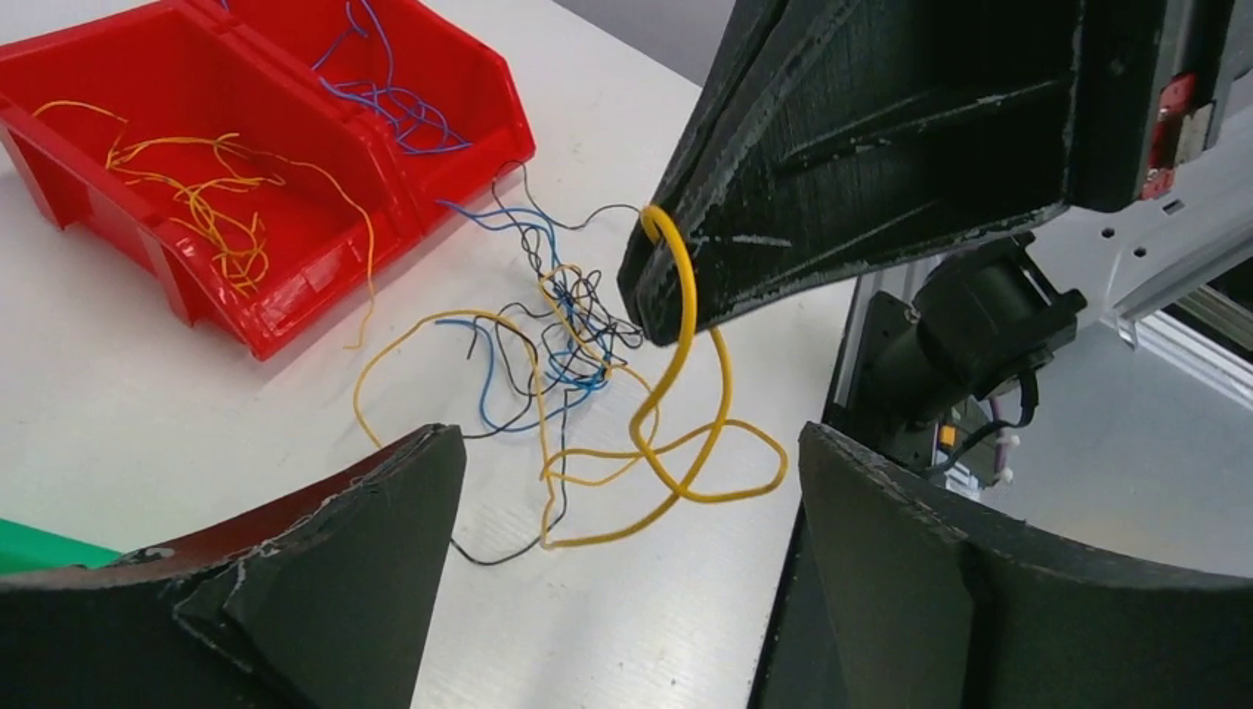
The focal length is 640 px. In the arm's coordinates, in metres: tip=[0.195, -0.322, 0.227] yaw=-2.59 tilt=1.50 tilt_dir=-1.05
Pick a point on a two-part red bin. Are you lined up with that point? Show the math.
Two-part red bin: pixel (197, 67)
Going straight down, the gripper lands at: (627, 441)
Offset right in the image ≈ -0.214 m
Offset up in the image ≈ 0.276 m
Image right, in the arm's axes = (cos(yaw), sin(yaw)) = (cos(-2.59), sin(-2.59)) = (-0.852, -0.524)
Image up, in the arm's axes = (-sin(yaw), cos(yaw)) = (0.524, -0.852)
Move = offset right · image right + offset up · image up = -0.214 · (-0.852, -0.524) + 0.276 · (0.524, -0.852) = (0.327, -0.123) m
New position = tip + move = (0.195, -0.322) + (0.327, -0.123) = (0.522, -0.445) m
Length of the move = √(0.327² + (-0.123)²) = 0.349 m
Lined up (within 0.02 m)? 0.349 ≥ 0.02, so no
